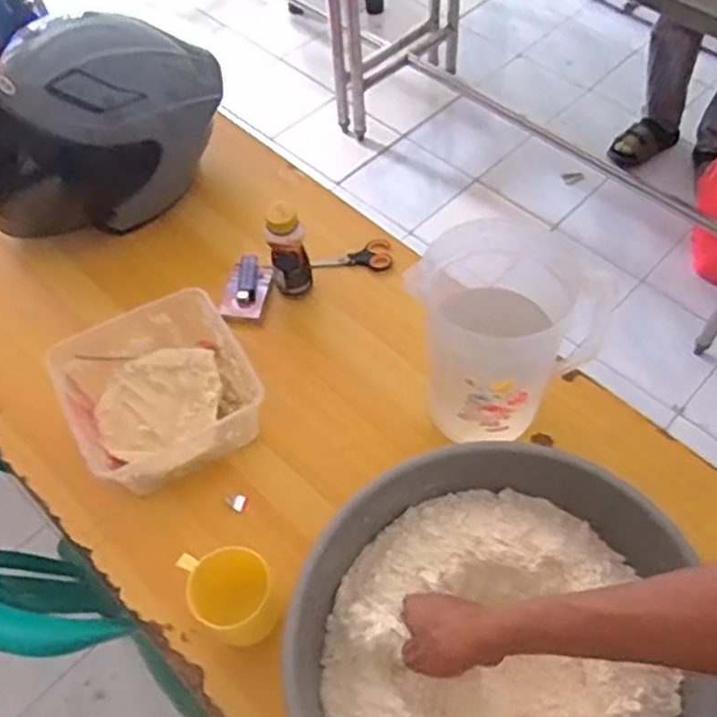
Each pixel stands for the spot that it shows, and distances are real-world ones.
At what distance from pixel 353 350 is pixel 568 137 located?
1.671 meters

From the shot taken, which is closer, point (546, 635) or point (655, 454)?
point (546, 635)

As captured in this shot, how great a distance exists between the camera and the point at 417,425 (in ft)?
2.896

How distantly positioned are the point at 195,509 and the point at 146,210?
47.2 centimetres

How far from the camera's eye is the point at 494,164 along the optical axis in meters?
2.274

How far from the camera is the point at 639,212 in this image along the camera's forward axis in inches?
83.02

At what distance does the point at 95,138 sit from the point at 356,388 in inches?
18.45

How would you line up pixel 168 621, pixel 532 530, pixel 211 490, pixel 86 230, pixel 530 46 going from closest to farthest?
pixel 532 530 → pixel 168 621 → pixel 211 490 → pixel 86 230 → pixel 530 46

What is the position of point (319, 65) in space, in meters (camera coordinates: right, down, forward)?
(-0.130, -1.007, 2.482)

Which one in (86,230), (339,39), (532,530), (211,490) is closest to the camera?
(532,530)

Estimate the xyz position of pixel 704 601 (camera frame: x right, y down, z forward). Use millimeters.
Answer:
(214, 151, 415)

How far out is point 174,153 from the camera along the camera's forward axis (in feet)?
3.461

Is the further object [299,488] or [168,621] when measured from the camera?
[299,488]

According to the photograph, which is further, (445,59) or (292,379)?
(445,59)

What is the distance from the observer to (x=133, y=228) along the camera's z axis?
1.074 metres

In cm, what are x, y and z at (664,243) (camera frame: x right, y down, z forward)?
(92.2, -34.5, 206.0)

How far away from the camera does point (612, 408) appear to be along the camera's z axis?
34.39 inches

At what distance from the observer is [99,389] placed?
0.894 meters

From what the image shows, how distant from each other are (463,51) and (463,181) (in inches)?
22.88

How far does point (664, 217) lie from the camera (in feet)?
6.776

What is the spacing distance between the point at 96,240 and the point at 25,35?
36.0 cm

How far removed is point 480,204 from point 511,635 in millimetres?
1792

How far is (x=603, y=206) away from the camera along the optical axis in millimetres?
2138
